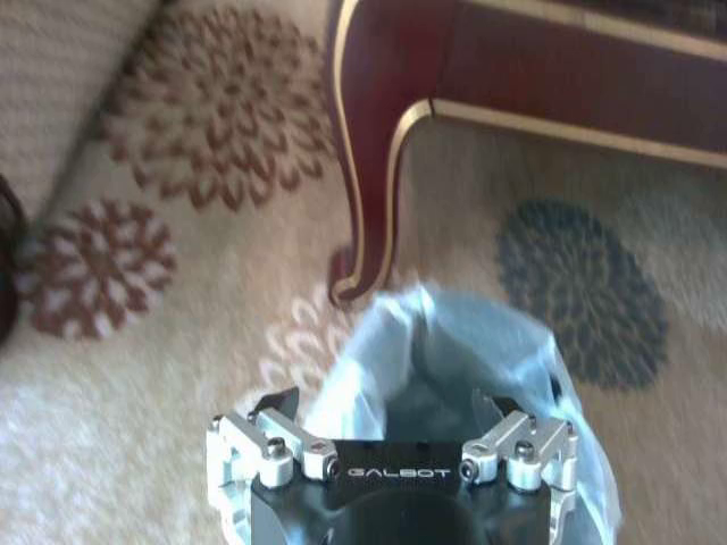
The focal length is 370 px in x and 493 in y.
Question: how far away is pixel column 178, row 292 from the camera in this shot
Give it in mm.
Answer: approximately 591 mm

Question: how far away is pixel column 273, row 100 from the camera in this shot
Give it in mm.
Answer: approximately 864 mm

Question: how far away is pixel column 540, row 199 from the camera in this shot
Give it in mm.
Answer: approximately 840 mm

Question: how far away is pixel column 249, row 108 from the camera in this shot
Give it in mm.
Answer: approximately 832 mm

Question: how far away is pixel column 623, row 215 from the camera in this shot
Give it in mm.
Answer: approximately 858 mm

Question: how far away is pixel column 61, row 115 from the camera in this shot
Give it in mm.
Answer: approximately 576 mm

